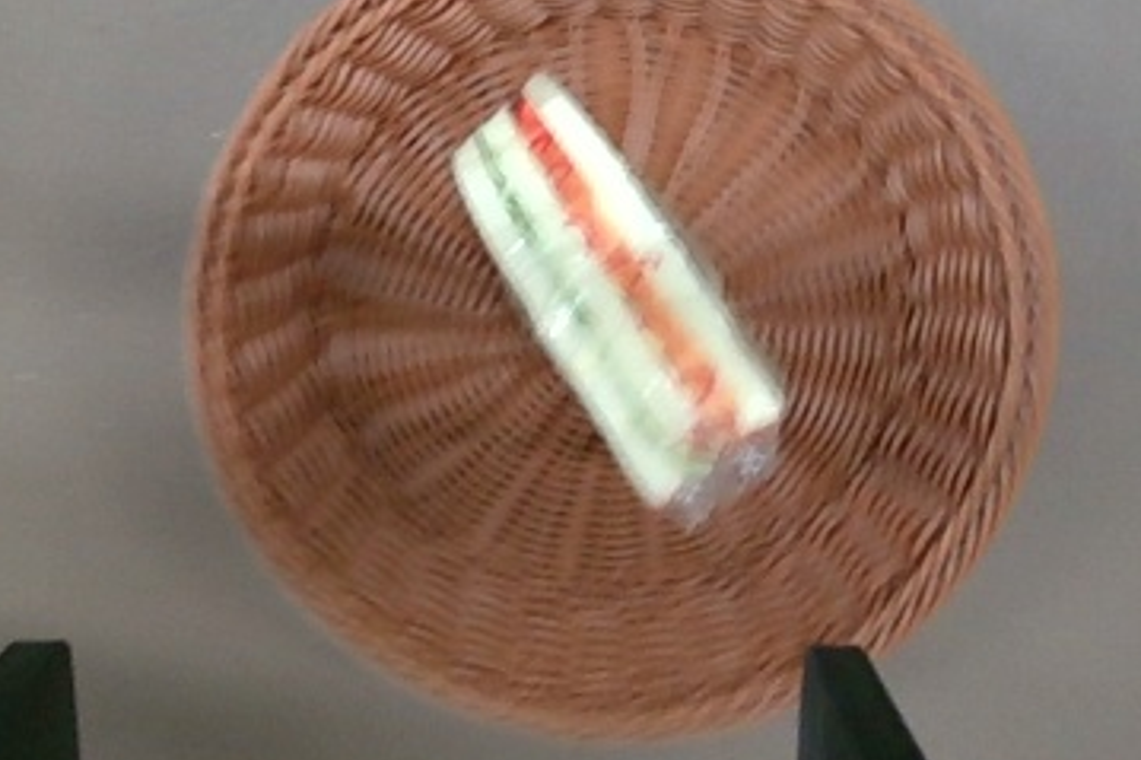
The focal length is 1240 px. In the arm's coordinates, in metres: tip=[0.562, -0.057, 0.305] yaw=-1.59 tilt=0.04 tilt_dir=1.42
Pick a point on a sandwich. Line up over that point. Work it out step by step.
Sandwich: at (614, 294)
Spot straight below the gripper: (526, 323)
Offset right in the image ≈ 0.027 m
Offset up in the image ≈ 0.011 m
Image right, in the arm's axes = (cos(yaw), sin(yaw)) = (cos(-1.59), sin(-1.59)) = (-0.019, -1.000)
Image up, in the arm's axes = (-sin(yaw), cos(yaw)) = (1.000, -0.019)
Move = offset right · image right + offset up · image up = 0.027 · (-0.019, -1.000) + 0.011 · (1.000, -0.019) = (0.010, -0.027) m
Goal = tip + move = (0.562, -0.057) + (0.010, -0.027) = (0.572, -0.084) m
Distance to move = √(0.010² + (-0.027)²) = 0.029 m
Lined up before the move (within 0.02 m)? 0.029 ≥ 0.02, so no
